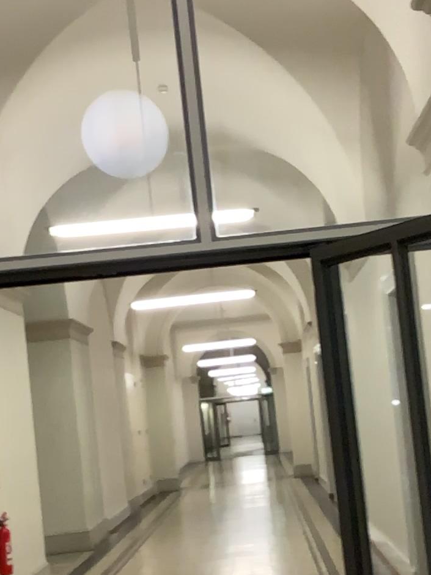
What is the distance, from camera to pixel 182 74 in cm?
378

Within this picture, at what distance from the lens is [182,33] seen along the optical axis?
3793mm

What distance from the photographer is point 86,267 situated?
3.73 m

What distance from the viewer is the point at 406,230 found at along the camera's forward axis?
10.3 feet

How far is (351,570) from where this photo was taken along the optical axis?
346cm
